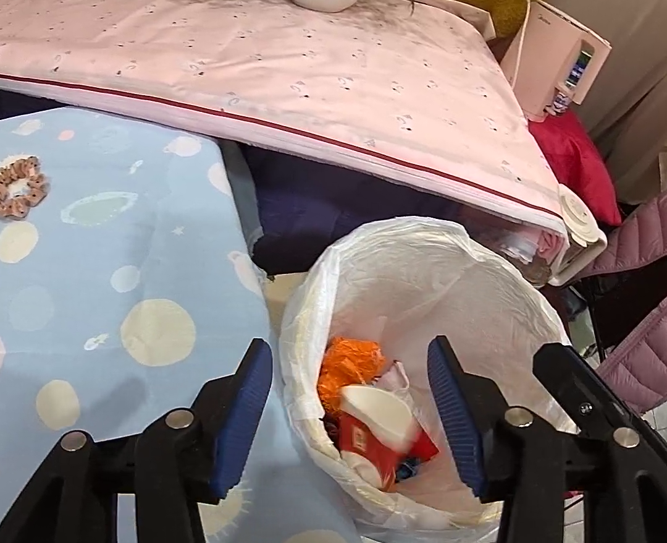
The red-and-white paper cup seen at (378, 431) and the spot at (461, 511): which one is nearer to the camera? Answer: the spot at (461, 511)
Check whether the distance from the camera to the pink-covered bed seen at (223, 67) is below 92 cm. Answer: yes
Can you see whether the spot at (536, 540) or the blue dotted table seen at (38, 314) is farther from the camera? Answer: the blue dotted table seen at (38, 314)
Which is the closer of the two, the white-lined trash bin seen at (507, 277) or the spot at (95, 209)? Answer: the spot at (95, 209)
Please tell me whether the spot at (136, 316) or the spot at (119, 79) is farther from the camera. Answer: the spot at (119, 79)
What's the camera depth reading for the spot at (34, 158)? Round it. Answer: about 27 cm
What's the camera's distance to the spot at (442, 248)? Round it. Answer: about 34 cm
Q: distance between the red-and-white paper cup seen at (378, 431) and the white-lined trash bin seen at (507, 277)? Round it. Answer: about 20 cm
